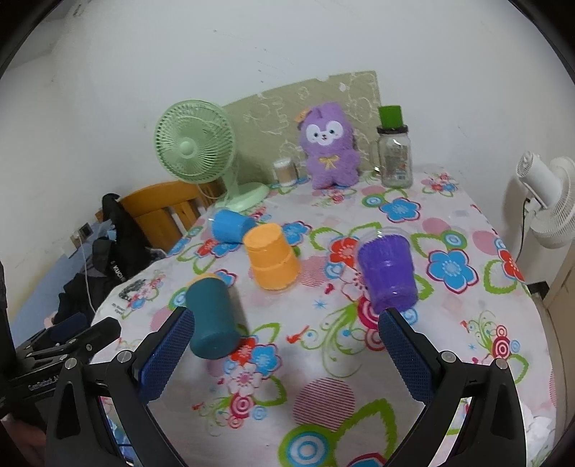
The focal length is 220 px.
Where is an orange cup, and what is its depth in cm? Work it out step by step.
Location: (274, 261)
Endpoints: (254, 228), (285, 287)
Size in the image = sqrt((285 - 254)^2 + (287 - 228)^2) = 67 px
Physical size ≈ 9.1 cm
Depth = focal length * physical size / size in the image = 220 * 9.1 / 67 = 29.9 cm
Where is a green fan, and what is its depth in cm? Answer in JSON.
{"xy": [194, 133], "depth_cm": 41.5}
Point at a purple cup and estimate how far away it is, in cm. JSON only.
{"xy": [386, 263], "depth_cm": 21.7}
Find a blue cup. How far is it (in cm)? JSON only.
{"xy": [216, 338], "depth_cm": 21.9}
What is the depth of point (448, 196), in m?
0.372
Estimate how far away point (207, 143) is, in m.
0.434
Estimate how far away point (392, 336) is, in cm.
9.1
